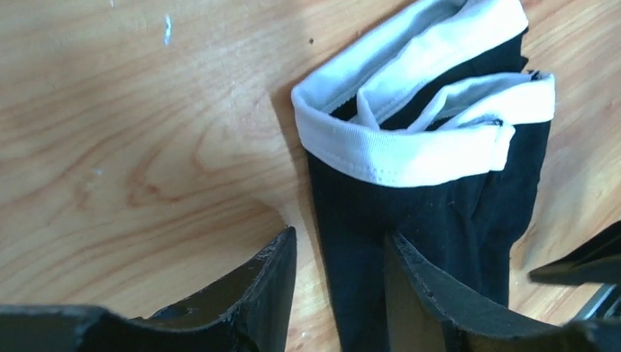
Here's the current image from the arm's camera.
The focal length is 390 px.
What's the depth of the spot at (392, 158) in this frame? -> roughly 119 millimetres
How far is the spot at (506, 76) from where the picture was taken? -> roughly 146 millimetres
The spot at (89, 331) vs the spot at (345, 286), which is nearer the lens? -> the spot at (89, 331)
